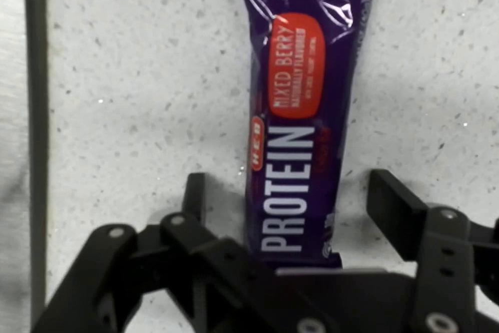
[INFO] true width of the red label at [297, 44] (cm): 1.9
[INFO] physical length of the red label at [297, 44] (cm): 3.5
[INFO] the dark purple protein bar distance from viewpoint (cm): 11.8
